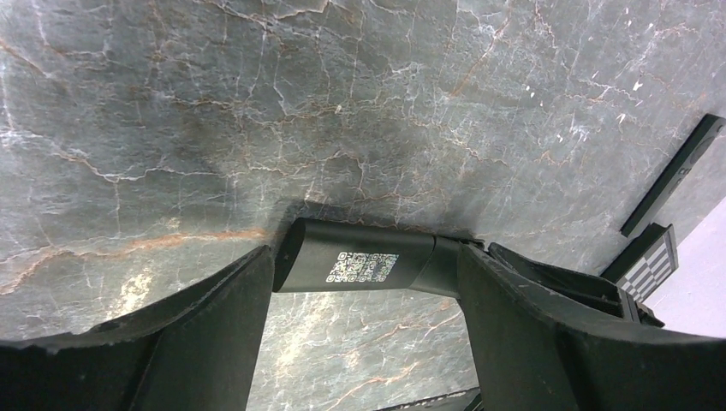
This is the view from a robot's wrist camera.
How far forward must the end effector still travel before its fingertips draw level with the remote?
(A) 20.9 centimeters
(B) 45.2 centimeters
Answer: (A) 20.9 centimeters
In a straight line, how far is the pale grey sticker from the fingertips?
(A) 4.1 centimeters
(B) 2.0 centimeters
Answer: (A) 4.1 centimeters
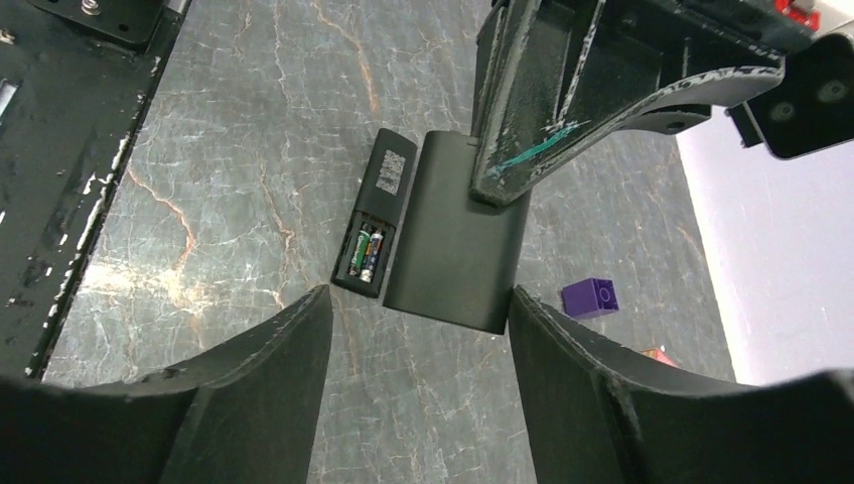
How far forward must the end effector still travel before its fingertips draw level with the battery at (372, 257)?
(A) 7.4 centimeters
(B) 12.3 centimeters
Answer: (B) 12.3 centimeters
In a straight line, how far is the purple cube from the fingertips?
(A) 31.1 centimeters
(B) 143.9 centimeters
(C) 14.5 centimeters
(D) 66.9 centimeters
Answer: (A) 31.1 centimeters
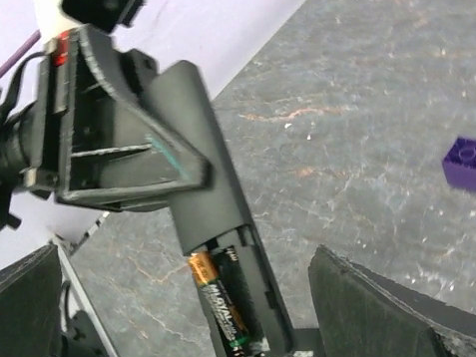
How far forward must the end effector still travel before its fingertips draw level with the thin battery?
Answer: 0.9 centimeters.
